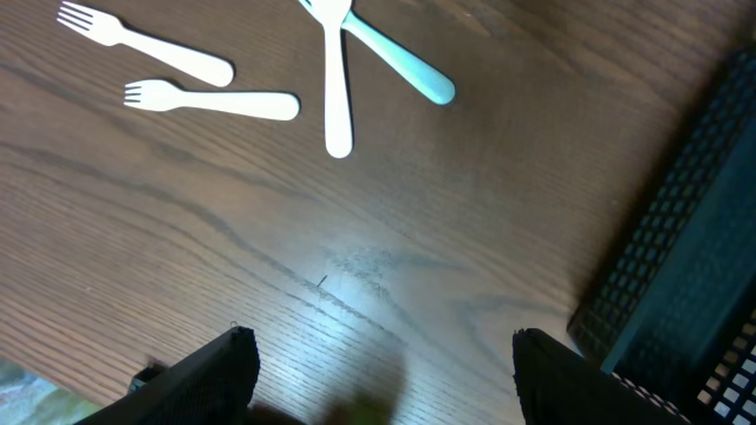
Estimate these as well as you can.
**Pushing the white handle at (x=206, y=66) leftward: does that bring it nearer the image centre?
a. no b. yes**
a.

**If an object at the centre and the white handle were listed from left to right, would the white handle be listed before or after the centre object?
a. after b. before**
b.

